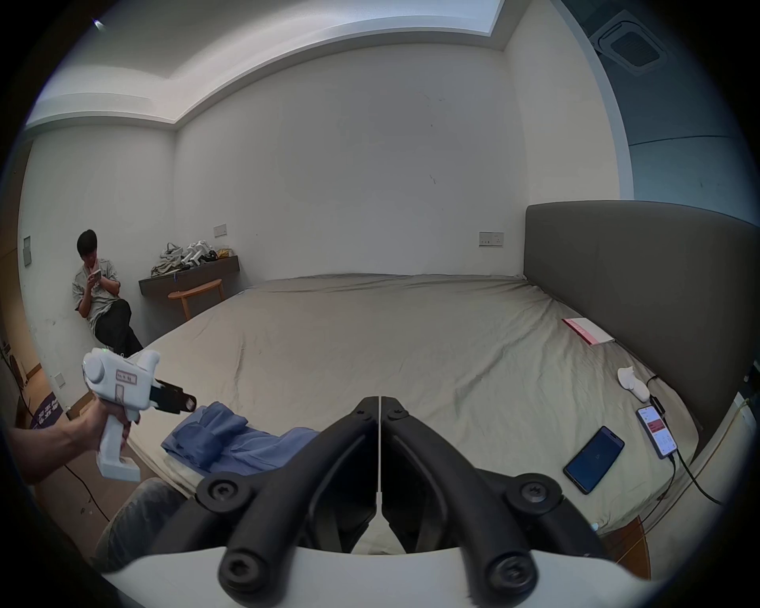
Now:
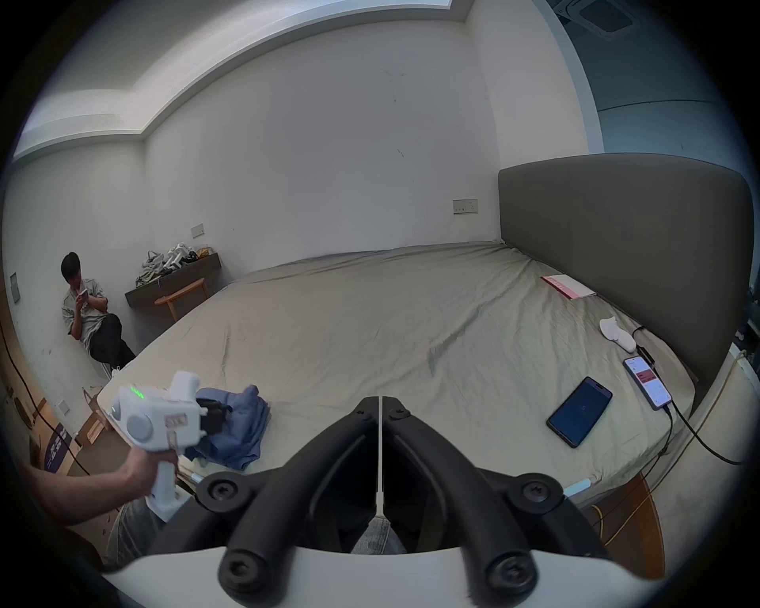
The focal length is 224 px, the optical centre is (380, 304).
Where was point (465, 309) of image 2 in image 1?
[489, 349]
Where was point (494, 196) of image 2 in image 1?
[520, 231]
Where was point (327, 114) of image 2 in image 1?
[363, 132]
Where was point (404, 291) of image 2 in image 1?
[428, 323]
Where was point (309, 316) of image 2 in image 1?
[330, 338]
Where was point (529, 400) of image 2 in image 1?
[548, 447]
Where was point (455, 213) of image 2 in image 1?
[481, 245]
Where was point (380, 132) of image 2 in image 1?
[414, 156]
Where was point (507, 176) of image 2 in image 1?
[535, 213]
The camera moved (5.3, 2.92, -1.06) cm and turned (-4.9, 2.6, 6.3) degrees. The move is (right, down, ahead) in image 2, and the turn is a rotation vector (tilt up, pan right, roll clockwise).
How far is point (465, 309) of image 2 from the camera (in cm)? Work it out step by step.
Same point in image 1: (489, 349)
Lens distortion: too large to triangulate
Depth ~ 64.4 cm
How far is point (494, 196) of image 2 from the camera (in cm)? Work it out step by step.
Same point in image 1: (520, 231)
Lens distortion: too large to triangulate
Depth ~ 128.3 cm
